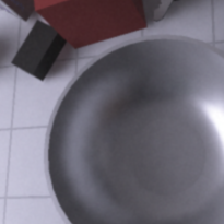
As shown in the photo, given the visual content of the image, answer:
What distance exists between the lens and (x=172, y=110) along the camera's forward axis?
26.8 cm

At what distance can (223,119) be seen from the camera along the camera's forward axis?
0.25 m

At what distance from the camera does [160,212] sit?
0.25 meters

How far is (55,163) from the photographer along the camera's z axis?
0.25 meters

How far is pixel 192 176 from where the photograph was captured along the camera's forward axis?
25.2 centimetres

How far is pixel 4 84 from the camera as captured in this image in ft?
1.08

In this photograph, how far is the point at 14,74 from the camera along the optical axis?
32.7 cm

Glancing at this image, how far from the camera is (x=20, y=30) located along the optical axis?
0.34 m
